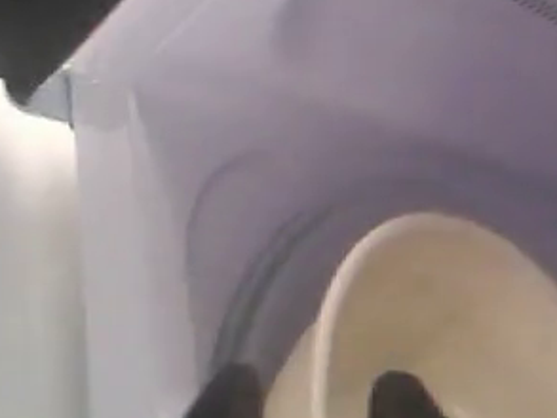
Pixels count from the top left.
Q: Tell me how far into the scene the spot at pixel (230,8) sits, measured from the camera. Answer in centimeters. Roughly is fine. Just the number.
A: 27
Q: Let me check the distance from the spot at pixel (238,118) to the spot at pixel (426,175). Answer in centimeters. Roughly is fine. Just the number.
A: 10
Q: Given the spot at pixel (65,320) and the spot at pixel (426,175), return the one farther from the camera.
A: spot at pixel (426,175)
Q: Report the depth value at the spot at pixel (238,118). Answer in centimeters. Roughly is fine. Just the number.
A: 30
